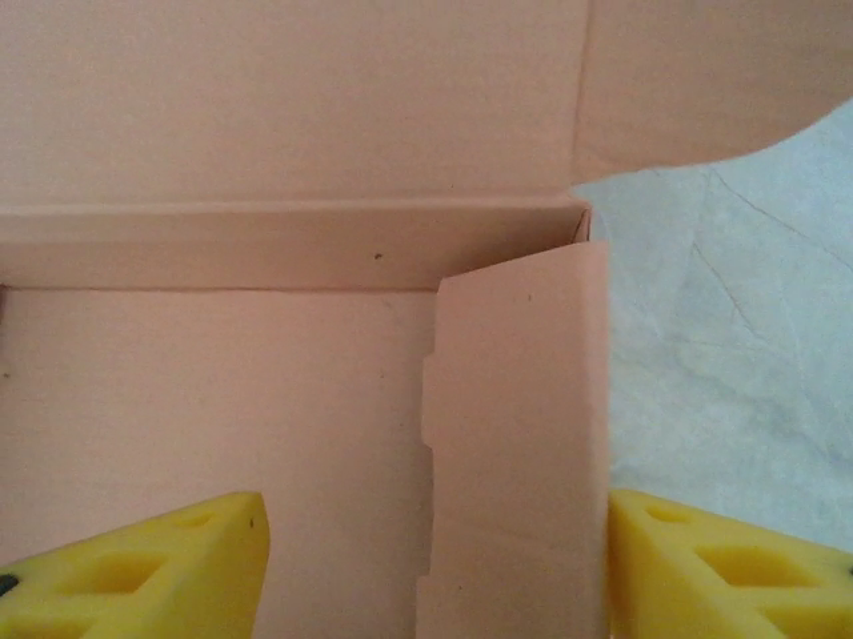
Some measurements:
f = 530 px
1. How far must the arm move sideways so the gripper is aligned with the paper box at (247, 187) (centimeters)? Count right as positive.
-3.3
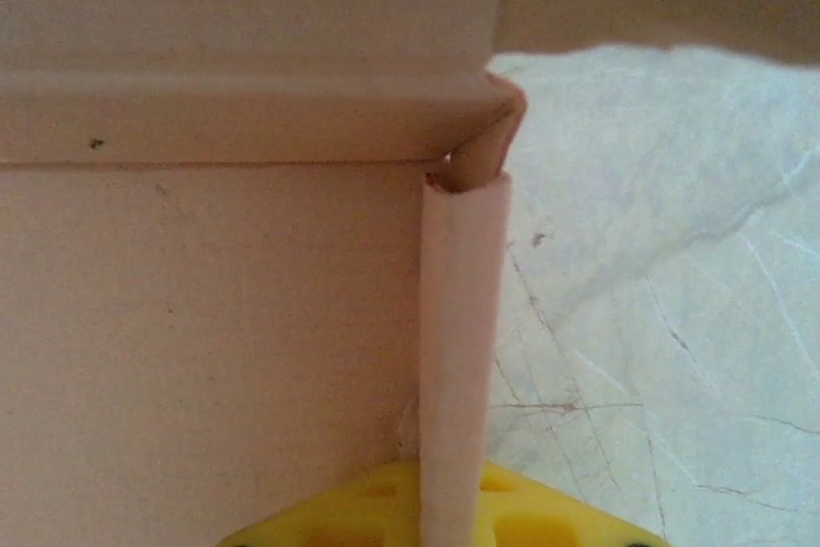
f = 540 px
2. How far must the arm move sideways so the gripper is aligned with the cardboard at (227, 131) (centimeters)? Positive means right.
-2.9
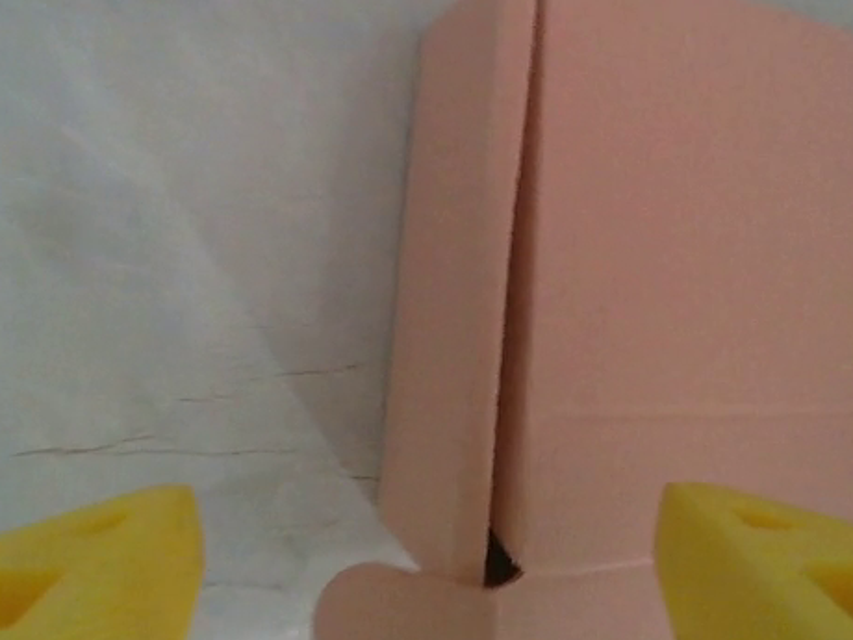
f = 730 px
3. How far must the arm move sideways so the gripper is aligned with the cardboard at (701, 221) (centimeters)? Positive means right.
4.9
